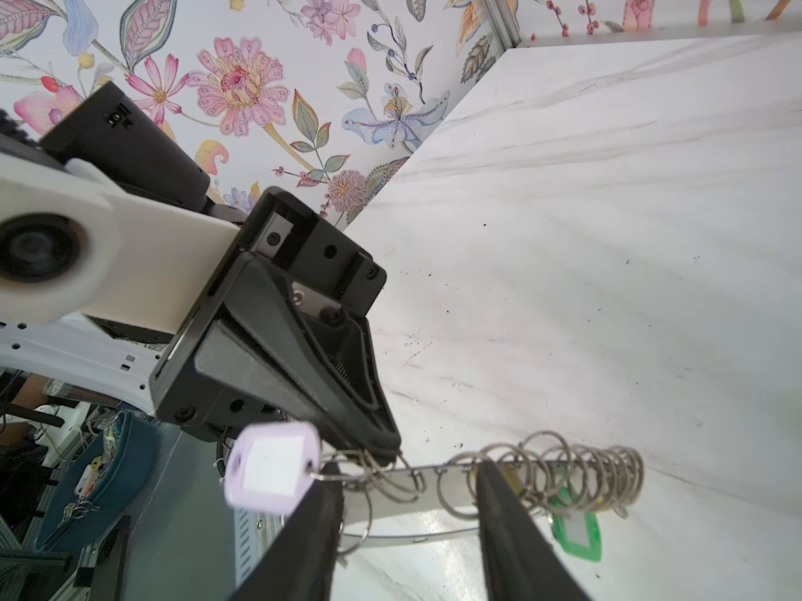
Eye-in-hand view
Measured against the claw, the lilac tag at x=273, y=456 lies left.
